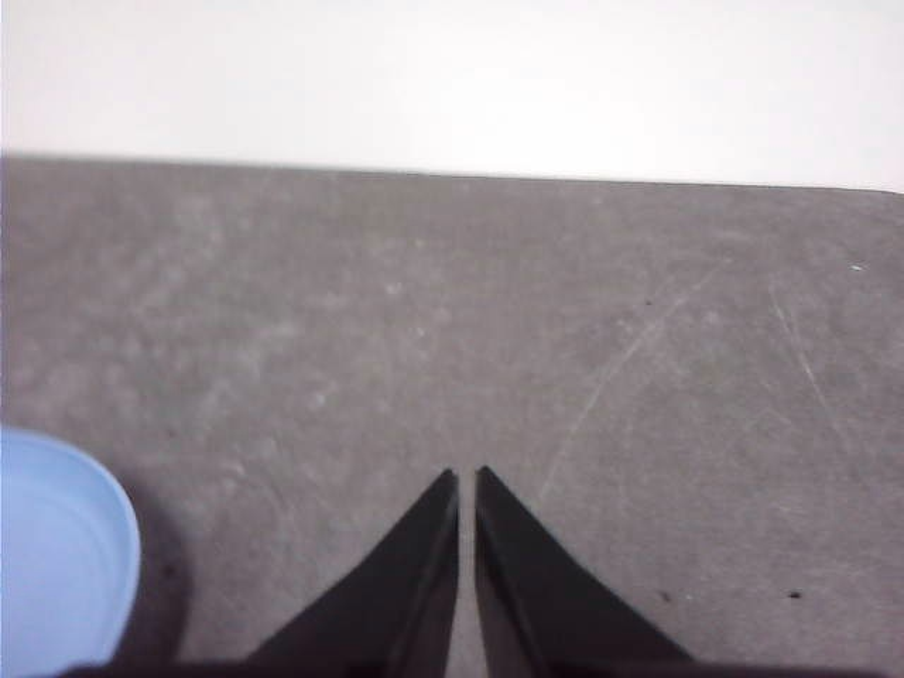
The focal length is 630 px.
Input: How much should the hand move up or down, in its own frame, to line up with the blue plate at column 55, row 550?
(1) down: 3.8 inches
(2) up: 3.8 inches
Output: 1
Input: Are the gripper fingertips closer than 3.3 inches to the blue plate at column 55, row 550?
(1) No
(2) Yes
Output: 1
